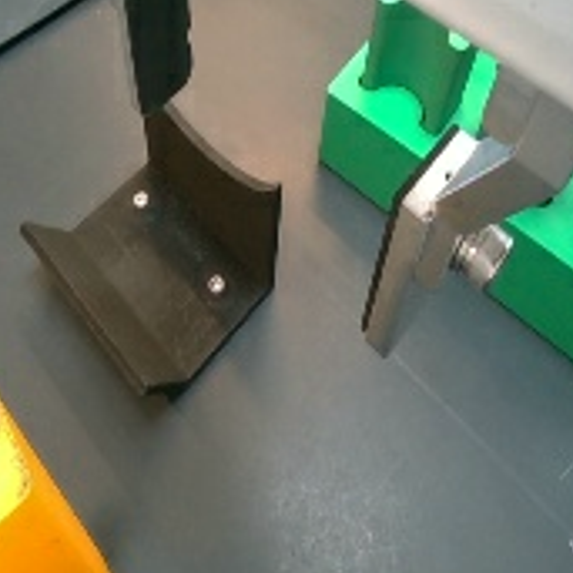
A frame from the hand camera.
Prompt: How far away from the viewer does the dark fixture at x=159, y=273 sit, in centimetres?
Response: The depth is 33.5cm.

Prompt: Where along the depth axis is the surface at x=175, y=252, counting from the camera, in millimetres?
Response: 342mm from the camera.

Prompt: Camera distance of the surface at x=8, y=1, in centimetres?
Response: 42.4cm, roughly.

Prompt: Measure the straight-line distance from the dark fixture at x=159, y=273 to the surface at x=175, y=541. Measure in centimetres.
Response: It's about 12.7cm.

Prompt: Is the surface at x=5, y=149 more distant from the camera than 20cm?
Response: Yes.

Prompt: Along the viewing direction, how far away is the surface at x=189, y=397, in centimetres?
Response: 30.8cm from the camera.

